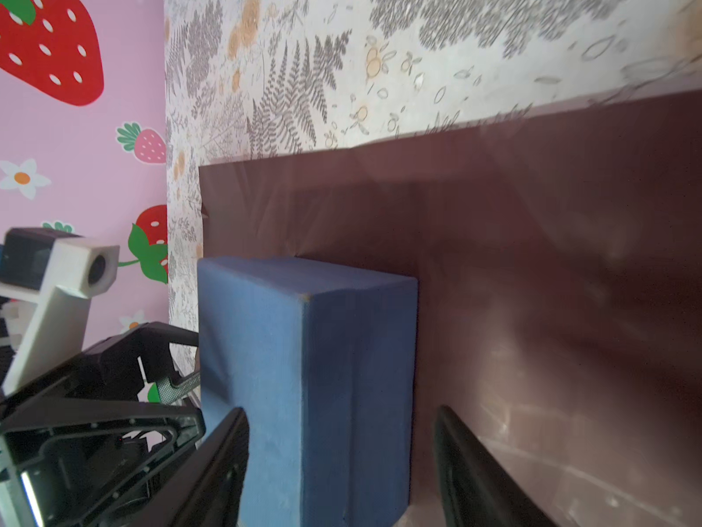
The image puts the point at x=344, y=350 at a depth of 123 mm.
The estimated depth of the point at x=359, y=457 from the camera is 136 mm.
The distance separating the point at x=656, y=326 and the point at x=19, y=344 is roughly 307 mm.
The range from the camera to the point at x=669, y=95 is 92 mm.
